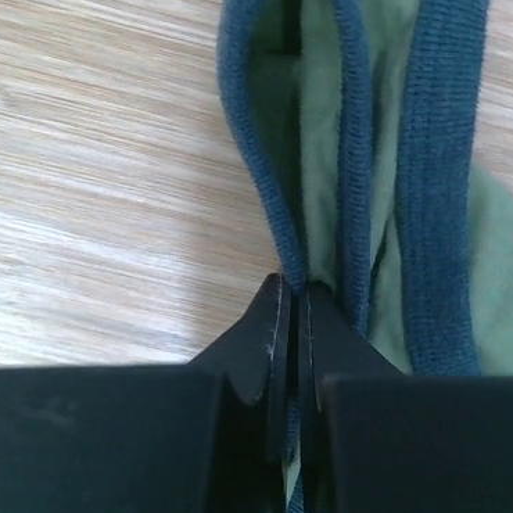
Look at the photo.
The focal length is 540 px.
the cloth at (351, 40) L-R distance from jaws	Right 1.3 centimeters.
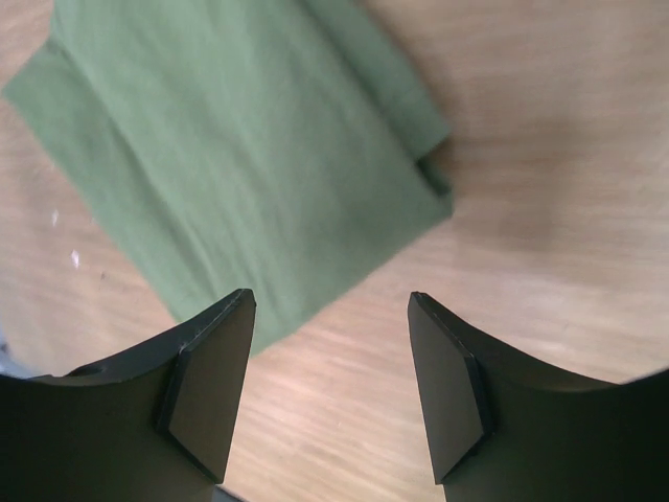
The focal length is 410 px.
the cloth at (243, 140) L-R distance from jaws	Left 4.1 centimeters.
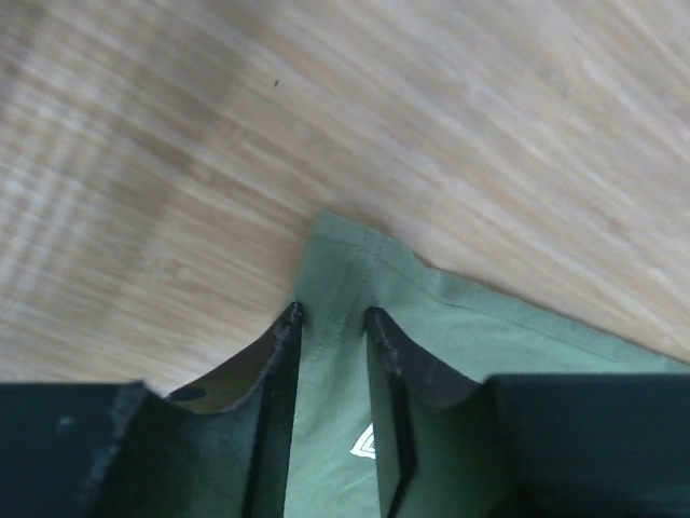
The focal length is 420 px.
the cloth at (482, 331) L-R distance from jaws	Right 6.0 centimeters.
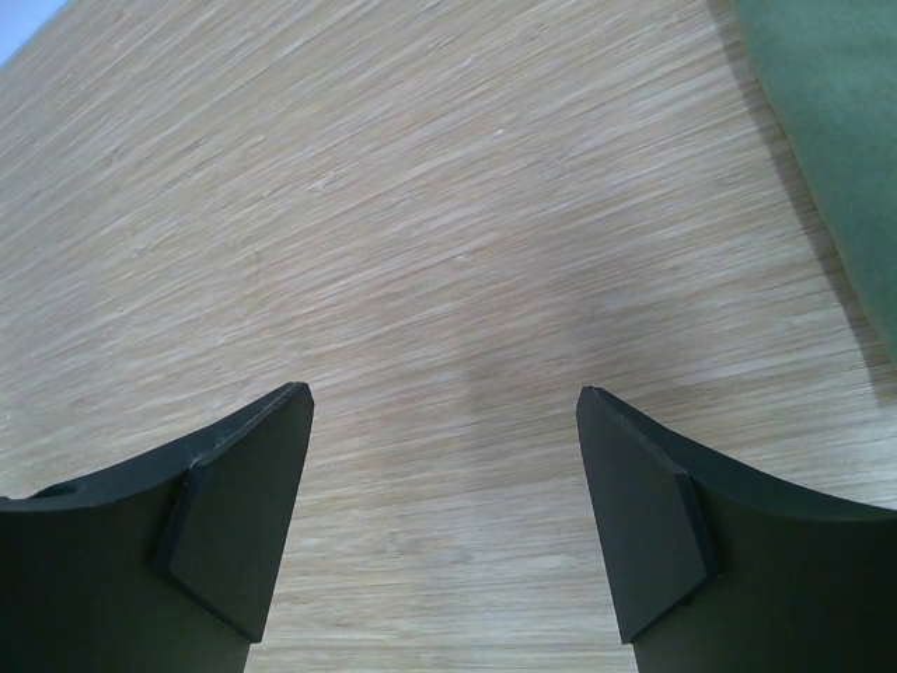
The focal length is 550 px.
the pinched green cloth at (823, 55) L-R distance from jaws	Right 10.9 centimeters.
